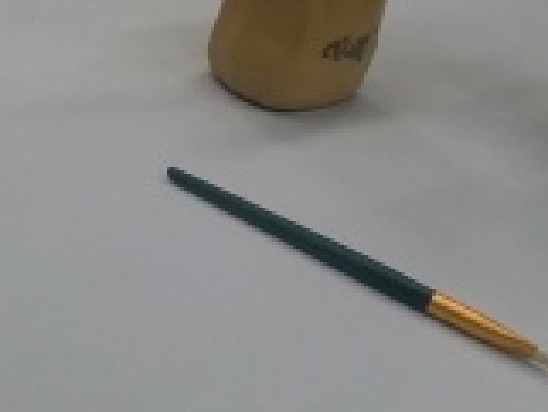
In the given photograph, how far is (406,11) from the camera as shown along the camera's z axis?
1.821 ft

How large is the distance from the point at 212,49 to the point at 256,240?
0.139m

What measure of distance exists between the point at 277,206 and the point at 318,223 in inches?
0.67

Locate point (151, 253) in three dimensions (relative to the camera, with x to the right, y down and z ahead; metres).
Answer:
(-0.041, 0.016, 0.245)

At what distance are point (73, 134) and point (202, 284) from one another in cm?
10.3

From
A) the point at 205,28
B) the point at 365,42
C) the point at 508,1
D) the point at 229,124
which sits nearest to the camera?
the point at 229,124

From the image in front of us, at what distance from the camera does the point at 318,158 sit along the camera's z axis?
1.084ft

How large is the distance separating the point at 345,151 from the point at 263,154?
41mm

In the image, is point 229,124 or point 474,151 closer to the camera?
point 229,124

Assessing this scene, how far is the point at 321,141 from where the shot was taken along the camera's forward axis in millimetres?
344

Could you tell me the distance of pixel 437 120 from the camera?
39.4 centimetres

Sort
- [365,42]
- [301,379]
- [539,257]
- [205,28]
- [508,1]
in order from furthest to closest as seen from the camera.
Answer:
[508,1]
[205,28]
[365,42]
[539,257]
[301,379]

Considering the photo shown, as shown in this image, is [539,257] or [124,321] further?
[539,257]

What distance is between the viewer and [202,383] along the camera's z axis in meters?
0.201

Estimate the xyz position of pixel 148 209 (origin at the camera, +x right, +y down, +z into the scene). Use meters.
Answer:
(-0.046, 0.001, 0.266)

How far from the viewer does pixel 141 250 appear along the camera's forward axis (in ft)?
0.803

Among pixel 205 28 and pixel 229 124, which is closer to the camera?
pixel 229 124

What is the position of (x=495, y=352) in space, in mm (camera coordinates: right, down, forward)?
(70, 47, 241)

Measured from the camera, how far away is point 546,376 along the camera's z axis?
0.237m

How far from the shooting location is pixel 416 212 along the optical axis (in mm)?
308

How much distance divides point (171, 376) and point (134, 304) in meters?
0.030

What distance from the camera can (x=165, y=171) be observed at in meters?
0.291

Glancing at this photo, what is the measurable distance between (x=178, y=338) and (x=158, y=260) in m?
0.037
